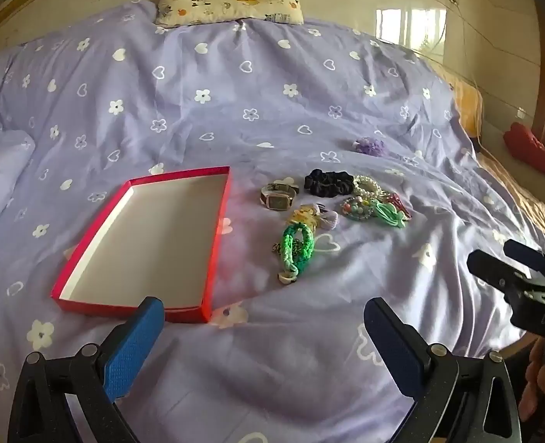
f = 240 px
Along the viewing direction, how far away is the spot at [356, 258]? Give it in cm. A rough figure will do. Digits only. Answer: 26
In three-dimensional space, how far apart are the spot at [301, 313] and the spot at [247, 406]? Give it in cm. A rough figure will do. Digits only. Answer: 10
What's the camera's distance to the spot at [140, 299]? Give it in cm. A rough figure will do. Digits only. Answer: 22
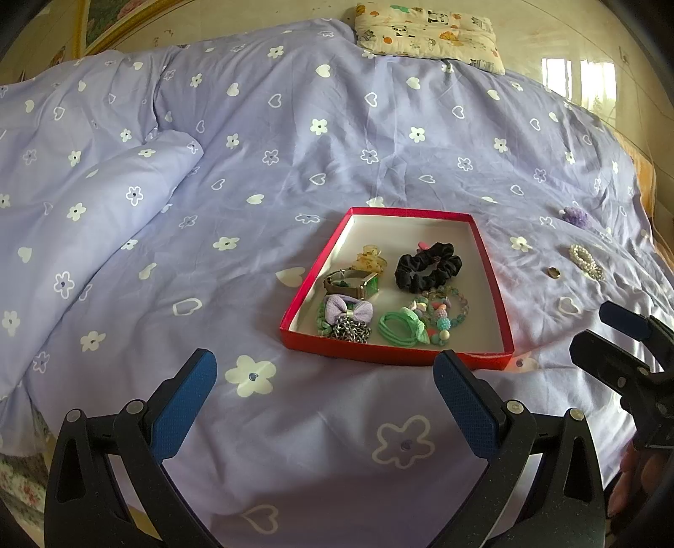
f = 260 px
Along the viewing direction, how far away is the spot at [536, 355]? Give it in cm. A rough figure will do. Digits only. Answer: 17
In three-dimensional space, how far apart are the spot at [406, 168] and the spot at [263, 407]? Give it in cm. A rough figure will do. Digits only. Answer: 56
What's the camera's distance to the spot at [406, 168]? Give it in cm. A rough figure will do. Digits only. Answer: 54
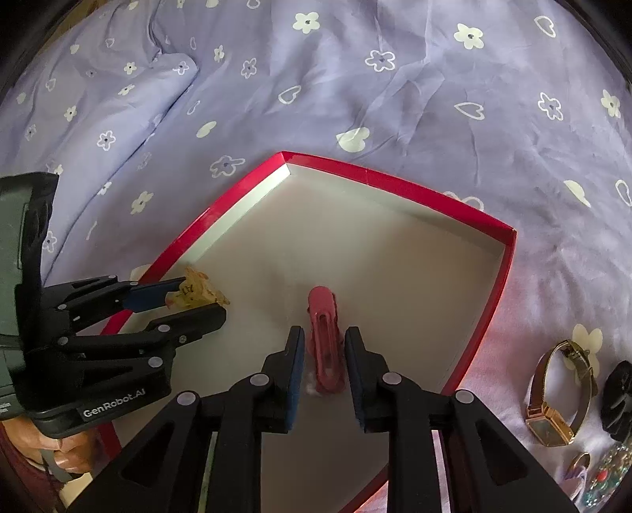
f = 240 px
Along the viewing direction, how far away is the spot at [281, 198]? Give it in cm. A rough figure will do. Digits only. Answer: 21
In three-dimensional space, how far apart are the spot at [334, 397] and the spot at [164, 145]? Give it in cm. A rough figure will do. Digits only. Answer: 47
What's the camera's distance to the spot at [312, 242]? Give it in cm. A rough figure will do. Digits only. Answer: 17
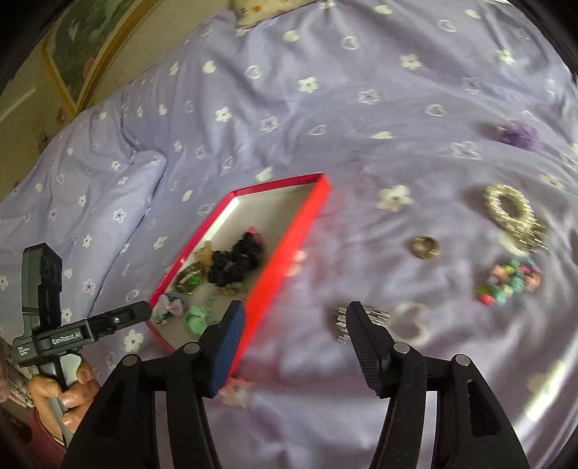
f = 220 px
Along the viewing direction, how far away is the spot at [230, 121]? Give it in cm. A rough figure will do. Digits only. Answer: 50
In three-dimensional space, how far apart are the spot at [230, 121] and the spot at [280, 223]? Give it in cm. A rough figure will do. Digits only. Answer: 39
What's the camera's distance to the spot at [190, 351]? Give it in cm. A rough figure will do. Digits only. Answer: 7
